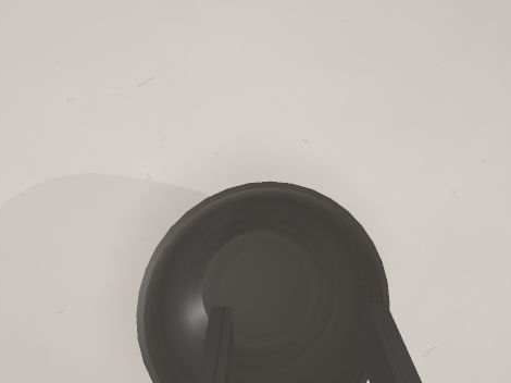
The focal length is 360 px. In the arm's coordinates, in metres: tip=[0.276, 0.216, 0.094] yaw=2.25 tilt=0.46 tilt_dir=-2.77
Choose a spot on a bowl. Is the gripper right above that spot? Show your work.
Bowl: pixel (270, 283)
Where the gripper would land: (265, 278)
Gap right in the image ≈ 0.003 m
Gap up in the image ≈ -0.003 m
Image right, in the arm's axes = (cos(yaw), sin(yaw)) = (cos(2.25), sin(2.25)) = (-0.628, 0.778)
Image up, in the arm's axes = (-sin(yaw), cos(yaw)) = (-0.778, -0.628)
Move = gap right · image right + gap up · image up = 0.003 · (-0.628, 0.778) + (-0.003) · (-0.778, -0.628) = (0.000, 0.004) m
Goal = tip + move = (0.276, 0.216) + (0.000, 0.004) = (0.276, 0.220) m
Distance to move = √(0.000² + 0.004²) = 0.004 m
Lined up (within 0.02 m)? 0.004 < 0.02, so yes
